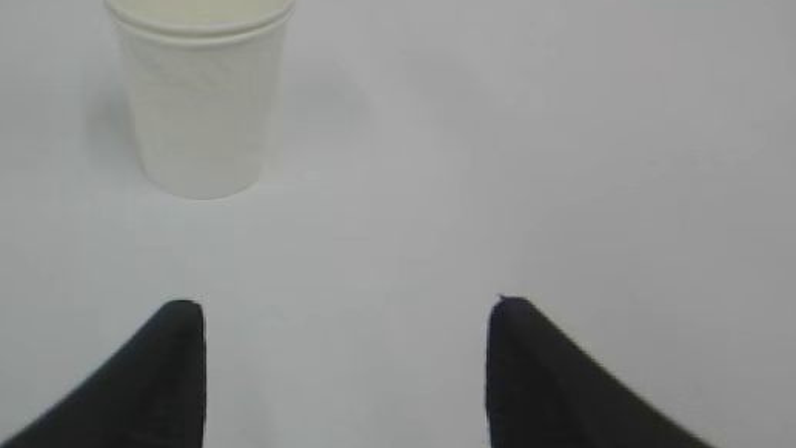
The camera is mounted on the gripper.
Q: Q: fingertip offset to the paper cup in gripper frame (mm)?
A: Left by 49 mm, up by 7 mm, forward by 159 mm.
